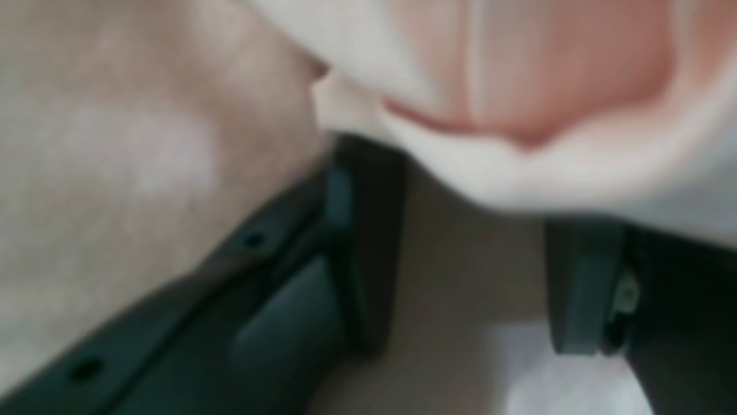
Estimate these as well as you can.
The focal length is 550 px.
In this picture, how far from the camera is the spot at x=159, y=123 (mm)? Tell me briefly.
The spot at x=159, y=123 has a depth from the camera of 107 mm.
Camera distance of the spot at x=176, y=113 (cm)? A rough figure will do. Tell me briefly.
The camera sees the spot at x=176, y=113 at a depth of 11 cm.
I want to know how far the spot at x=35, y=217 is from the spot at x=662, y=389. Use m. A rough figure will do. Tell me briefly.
Straight-line distance, the spot at x=35, y=217 to the spot at x=662, y=389: 0.11 m.
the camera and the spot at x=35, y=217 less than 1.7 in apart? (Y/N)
N
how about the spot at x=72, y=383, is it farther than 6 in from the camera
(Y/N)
N
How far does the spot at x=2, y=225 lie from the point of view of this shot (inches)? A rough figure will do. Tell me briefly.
Relative to the camera, the spot at x=2, y=225 sits at a depth of 4 in.
